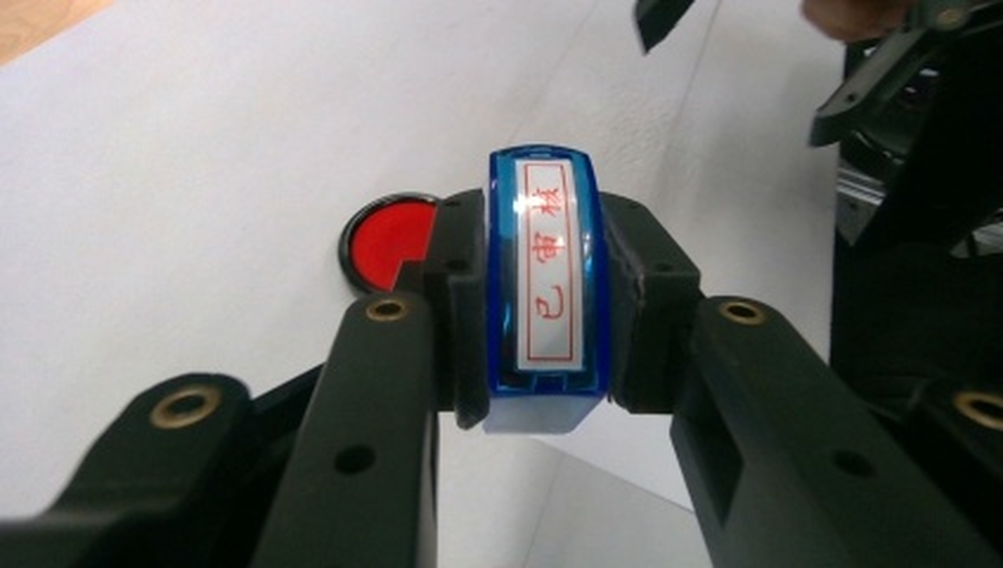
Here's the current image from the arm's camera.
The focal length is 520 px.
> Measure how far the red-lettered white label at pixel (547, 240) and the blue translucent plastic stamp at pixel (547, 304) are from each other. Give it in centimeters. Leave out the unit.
1.3
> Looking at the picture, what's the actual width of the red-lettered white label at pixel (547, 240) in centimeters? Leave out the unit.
1.2
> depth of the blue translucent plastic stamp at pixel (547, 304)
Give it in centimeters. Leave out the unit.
9.5
